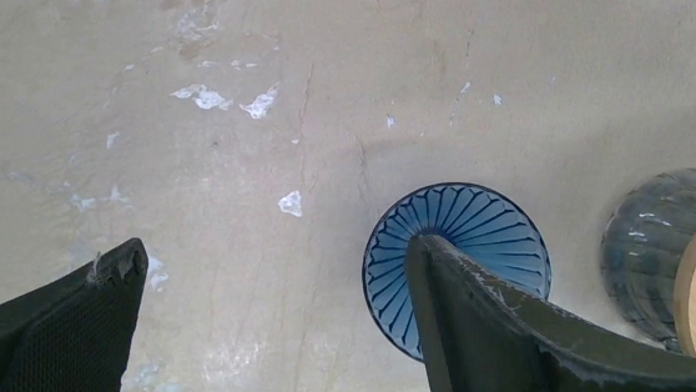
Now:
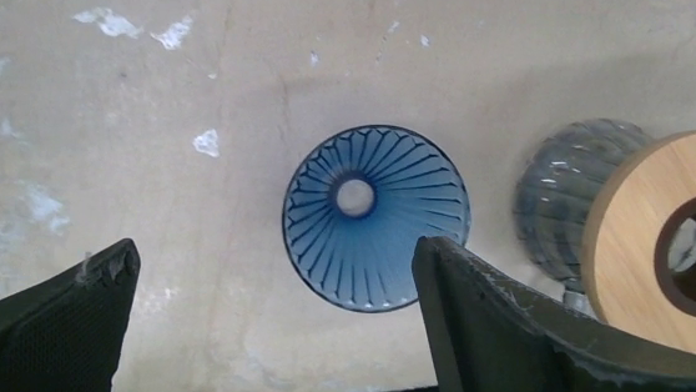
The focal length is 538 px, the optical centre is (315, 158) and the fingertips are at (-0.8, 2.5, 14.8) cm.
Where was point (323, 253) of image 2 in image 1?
[403, 308]
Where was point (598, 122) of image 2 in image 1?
[687, 173]
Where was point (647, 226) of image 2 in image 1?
out of view
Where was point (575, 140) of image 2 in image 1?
[663, 191]
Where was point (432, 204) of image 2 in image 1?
[511, 259]
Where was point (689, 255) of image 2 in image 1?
out of view
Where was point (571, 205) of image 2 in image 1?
[662, 259]
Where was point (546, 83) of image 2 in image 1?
[628, 134]
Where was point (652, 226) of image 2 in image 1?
out of view
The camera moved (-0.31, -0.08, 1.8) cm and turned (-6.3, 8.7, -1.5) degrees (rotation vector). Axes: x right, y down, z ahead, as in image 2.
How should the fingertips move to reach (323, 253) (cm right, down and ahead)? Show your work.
Match in image 1: (403, 308)
Lens distortion: small
Without the rotation = (403, 308) rotated by (6.3, -8.7, 1.5) degrees = (316, 245)
Parallax in y = 245 - 253 = -8 px, too small to triangulate
Estimated depth ~ 29.1 cm
Right of the camera = (x - centre x) * depth / focal length = (323 - 315) * 29.1 / 538 = 0.4 cm
Down from the camera = (y - centre y) * depth / focal length = (253 - 158) * 29.1 / 538 = 5.1 cm
From the fingertips = (right, down, depth) - fingertips = (0.4, 5.1, 29.1) - (-0.8, 2.5, 14.8) = (1.2, 2.6, 14.3) cm
If I closed now, would that point be between the fingertips? no
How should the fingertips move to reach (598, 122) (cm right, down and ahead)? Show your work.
Match in image 1: (687, 173)
Lens distortion: small, but there's too little parallax to triangulate reliably
Estimated depth ~ 33.5 cm
Right of the camera ~ 17.8 cm
Down from the camera ~ -2.2 cm
From the fingertips = (right, down, depth) - fingertips = (17.8, -2.2, 33.5) - (-0.8, 2.5, 14.8) = (18.6, -4.7, 18.7) cm
If I closed now, would that point be between the fingertips? no
